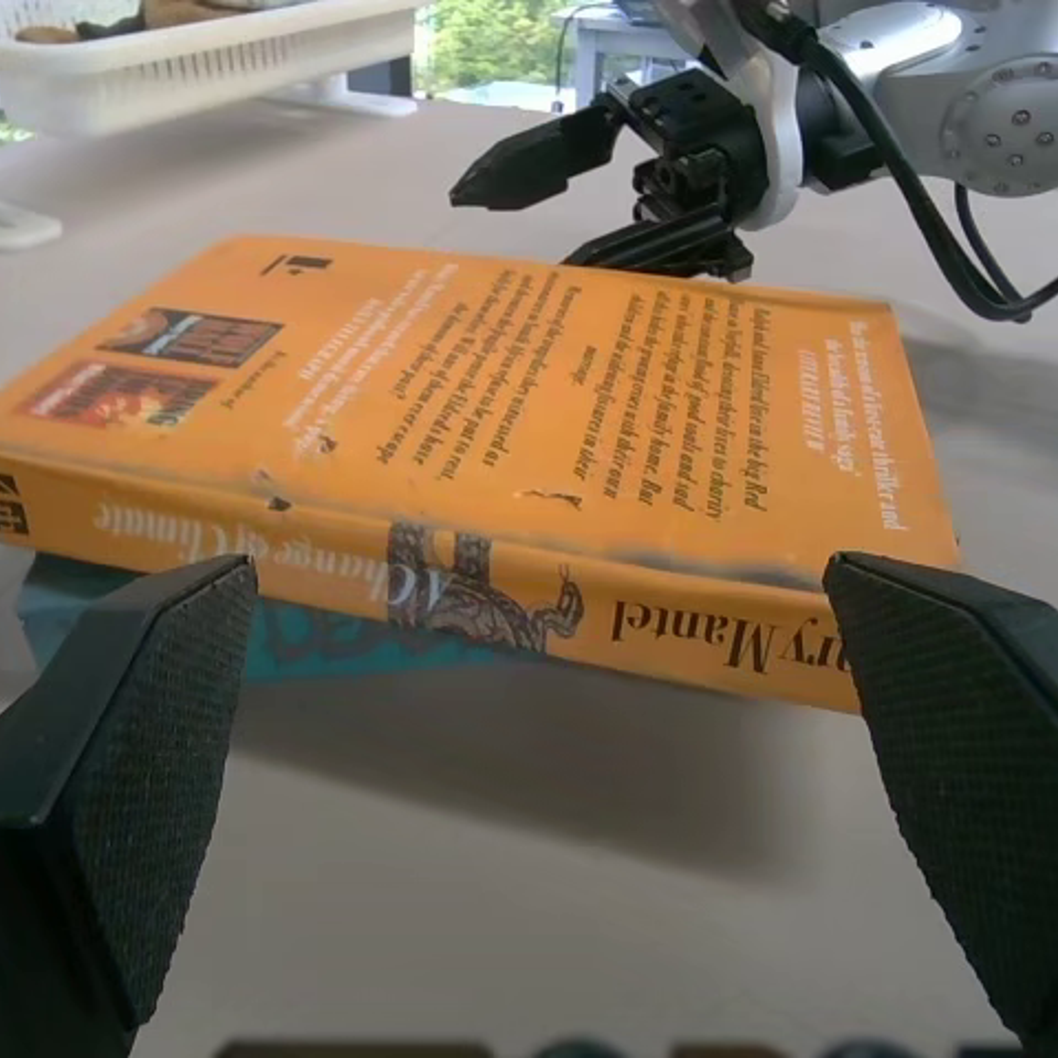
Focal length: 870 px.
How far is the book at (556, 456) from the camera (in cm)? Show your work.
Actual size ≈ 22.4 cm
Edge pixels: (27, 370), (949, 520)
Apparent size = √((949 - 27)² + (520 - 370)²) = 934 px
Distance from the camera = focal length · actual size / apparent size = 870 · 22.4 / 934 = 20.9 cm
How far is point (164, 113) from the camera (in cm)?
48.2
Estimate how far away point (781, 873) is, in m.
0.176
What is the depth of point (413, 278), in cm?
27.9
